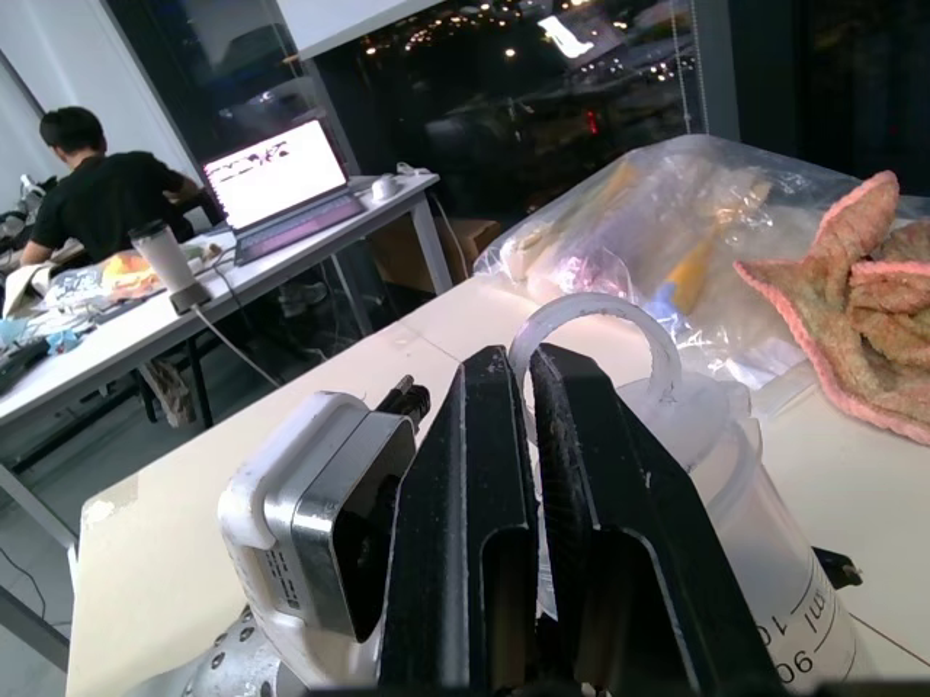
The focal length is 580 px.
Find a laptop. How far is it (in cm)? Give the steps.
Position in the image: (298, 166)
Endpoints: (227, 213), (340, 166)
Apparent size = sqrt((340 - 227)**2 + (213 - 166)**2) = 122 px
Physical size ~ 33.6 cm
Depth = focal length * physical size / apparent size = 580 * 33.6 / 122 = 159.7 cm
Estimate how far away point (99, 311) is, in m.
1.414
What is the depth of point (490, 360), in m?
0.090
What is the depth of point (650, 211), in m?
0.601
